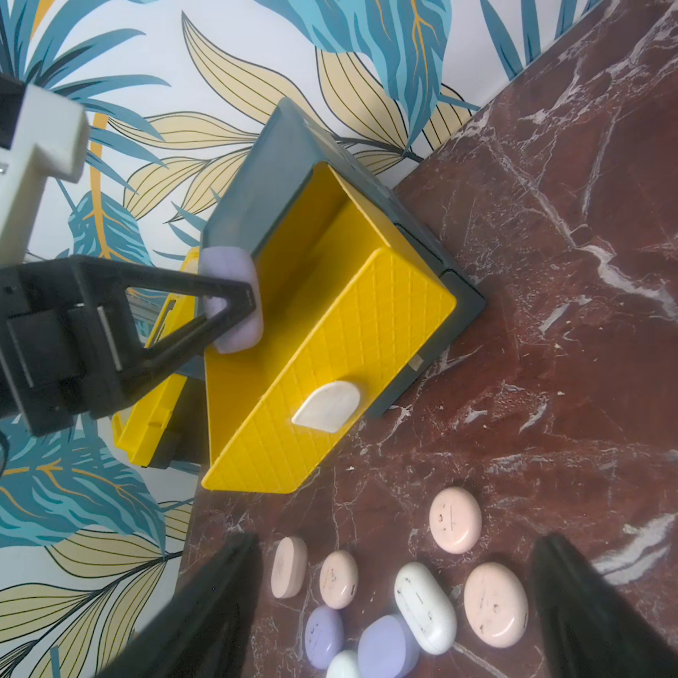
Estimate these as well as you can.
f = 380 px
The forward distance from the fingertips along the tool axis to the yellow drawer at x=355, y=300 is 135 mm.
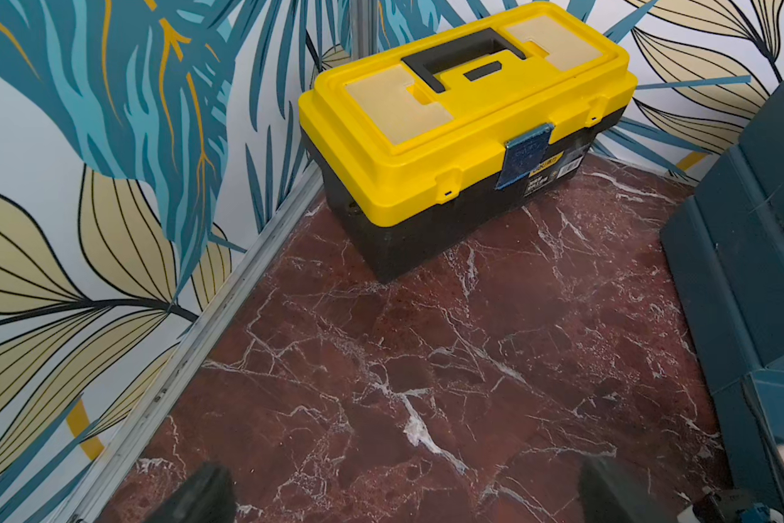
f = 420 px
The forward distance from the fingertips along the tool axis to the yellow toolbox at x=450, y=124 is 323 mm.
